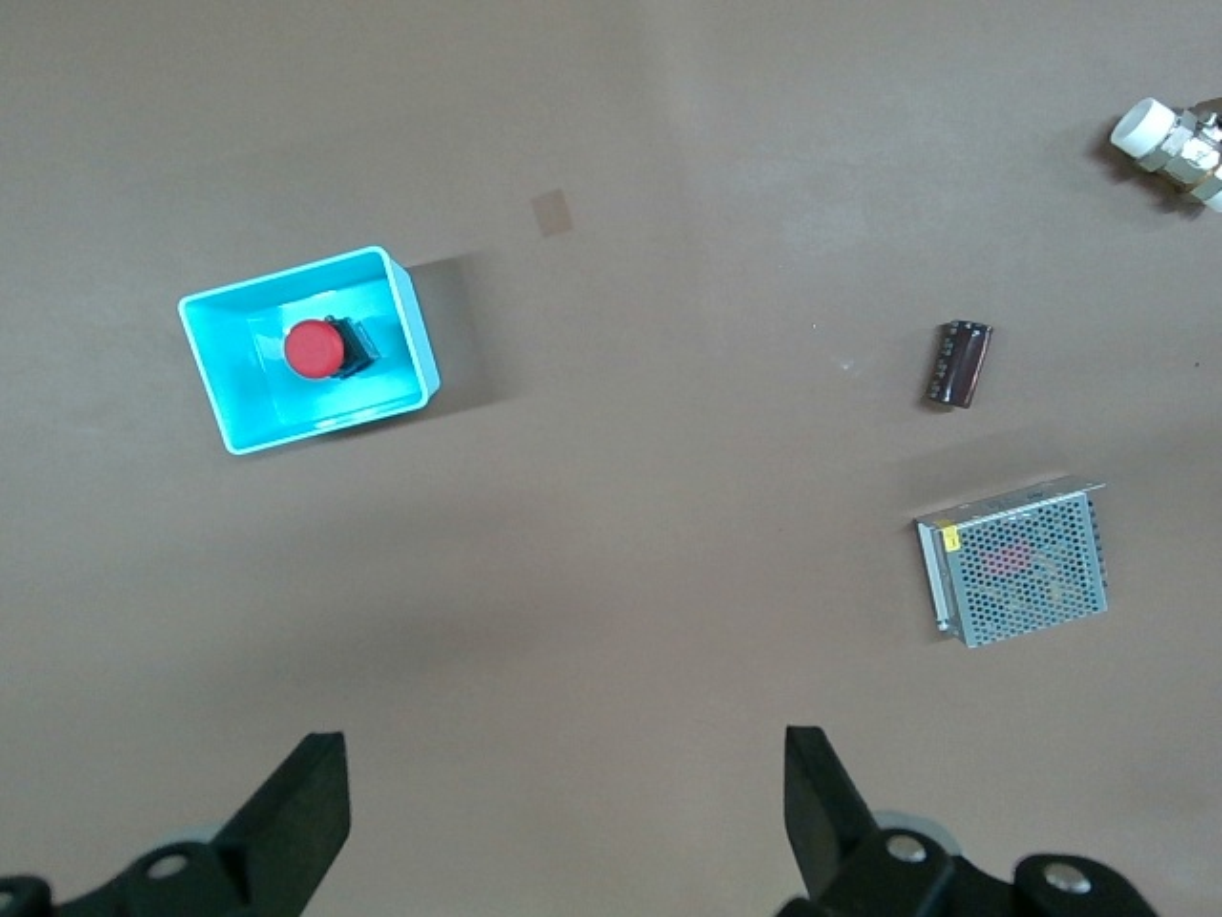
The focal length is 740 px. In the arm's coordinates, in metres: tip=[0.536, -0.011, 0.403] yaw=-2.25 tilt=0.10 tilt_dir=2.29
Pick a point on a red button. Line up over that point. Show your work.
Red button: at (312, 344)
Spot straight below the gripper: (612, 449)
Offset right in the image ≈ -0.192 m
Offset up in the image ≈ 0.084 m
Image right, in the arm's axes = (cos(yaw), sin(yaw)) = (cos(-2.25), sin(-2.25)) = (-0.628, -0.778)
Image up, in the arm's axes = (-sin(yaw), cos(yaw)) = (0.778, -0.628)
Move = offset right · image right + offset up · image up = -0.192 · (-0.628, -0.778) + 0.084 · (0.778, -0.628) = (0.186, 0.097) m
New position = tip + move = (0.536, -0.011) + (0.186, 0.097) = (0.722, 0.086) m
Distance to move = √(0.186² + 0.097²) = 0.210 m
Lined up before moving (within 0.02 m)? 0.210 ≥ 0.02, so no
